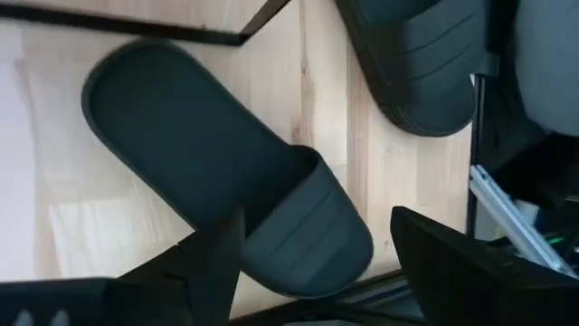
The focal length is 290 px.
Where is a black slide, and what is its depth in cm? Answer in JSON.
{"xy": [167, 119], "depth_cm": 19.8}
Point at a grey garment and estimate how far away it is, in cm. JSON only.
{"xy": [547, 17], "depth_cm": 54.4}
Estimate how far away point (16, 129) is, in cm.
17.1
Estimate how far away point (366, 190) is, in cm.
29.8
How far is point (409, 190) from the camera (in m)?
0.325
